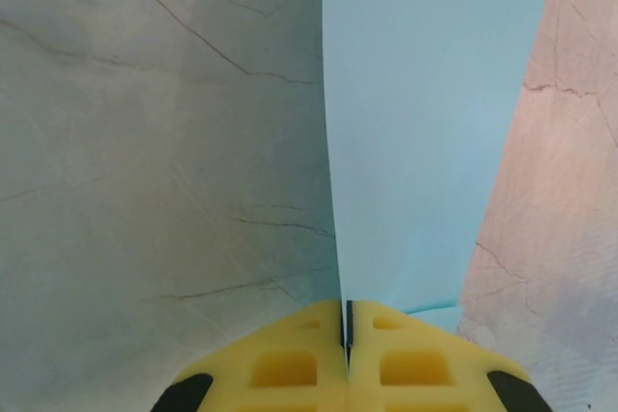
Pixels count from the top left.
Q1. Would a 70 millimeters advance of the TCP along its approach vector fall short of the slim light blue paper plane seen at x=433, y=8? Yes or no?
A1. no

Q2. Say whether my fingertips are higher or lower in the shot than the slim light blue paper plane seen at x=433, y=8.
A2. lower

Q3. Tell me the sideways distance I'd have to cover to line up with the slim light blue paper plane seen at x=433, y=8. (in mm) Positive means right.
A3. 23

